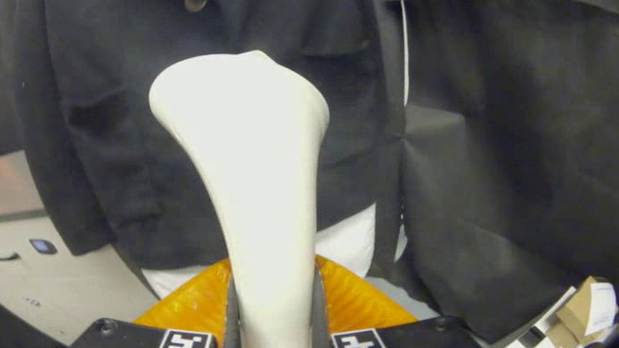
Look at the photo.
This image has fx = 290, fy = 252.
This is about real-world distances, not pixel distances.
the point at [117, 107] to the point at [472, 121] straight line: 848 mm
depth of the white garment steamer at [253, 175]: 123 mm
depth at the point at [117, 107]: 214 mm
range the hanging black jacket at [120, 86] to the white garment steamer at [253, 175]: 191 mm
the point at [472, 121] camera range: 735 mm
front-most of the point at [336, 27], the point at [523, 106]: the point at [336, 27]
